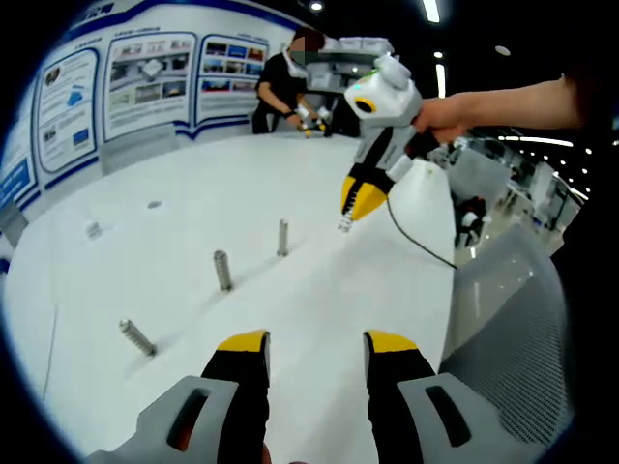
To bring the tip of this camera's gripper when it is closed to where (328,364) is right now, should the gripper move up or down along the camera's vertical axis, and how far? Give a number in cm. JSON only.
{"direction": "down", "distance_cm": 7.1}

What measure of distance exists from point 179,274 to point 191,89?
2220 millimetres

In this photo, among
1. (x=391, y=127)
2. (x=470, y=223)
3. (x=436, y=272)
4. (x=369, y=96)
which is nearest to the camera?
(x=369, y=96)

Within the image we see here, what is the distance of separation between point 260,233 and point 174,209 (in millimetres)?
217

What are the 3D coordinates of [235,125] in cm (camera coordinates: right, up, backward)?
(-95.8, 138.1, -214.2)

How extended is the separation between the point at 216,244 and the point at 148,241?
0.451 feet

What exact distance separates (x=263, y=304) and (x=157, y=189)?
18.48 inches

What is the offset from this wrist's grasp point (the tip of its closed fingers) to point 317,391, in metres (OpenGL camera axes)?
(0.001, -0.088, -0.038)

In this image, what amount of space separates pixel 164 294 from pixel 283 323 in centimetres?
16.0

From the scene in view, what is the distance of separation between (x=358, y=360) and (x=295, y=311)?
0.091 metres

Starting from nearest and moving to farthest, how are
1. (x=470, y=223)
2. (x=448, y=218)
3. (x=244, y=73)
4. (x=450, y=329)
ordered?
(x=450, y=329), (x=448, y=218), (x=470, y=223), (x=244, y=73)

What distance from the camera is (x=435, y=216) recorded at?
20.39 inches

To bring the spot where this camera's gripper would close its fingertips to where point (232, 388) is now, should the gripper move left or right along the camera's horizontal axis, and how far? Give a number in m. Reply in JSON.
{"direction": "left", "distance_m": 0.032}

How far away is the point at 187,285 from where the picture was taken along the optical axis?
228mm

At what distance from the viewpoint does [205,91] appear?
156.1 centimetres

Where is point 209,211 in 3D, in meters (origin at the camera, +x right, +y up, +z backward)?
(-0.211, 0.052, -0.379)

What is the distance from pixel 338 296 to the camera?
0.256 m

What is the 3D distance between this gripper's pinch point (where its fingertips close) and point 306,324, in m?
0.109

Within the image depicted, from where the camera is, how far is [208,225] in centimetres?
34.0

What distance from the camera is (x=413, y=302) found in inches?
10.15

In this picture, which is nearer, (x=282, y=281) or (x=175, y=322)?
(x=175, y=322)

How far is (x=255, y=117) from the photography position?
139.7 centimetres

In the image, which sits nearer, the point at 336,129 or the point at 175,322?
the point at 175,322

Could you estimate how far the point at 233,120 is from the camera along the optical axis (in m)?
2.081

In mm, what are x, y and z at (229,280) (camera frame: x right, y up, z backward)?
(-102, -54, -233)

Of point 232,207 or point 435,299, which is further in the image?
point 232,207

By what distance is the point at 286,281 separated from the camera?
0.265m
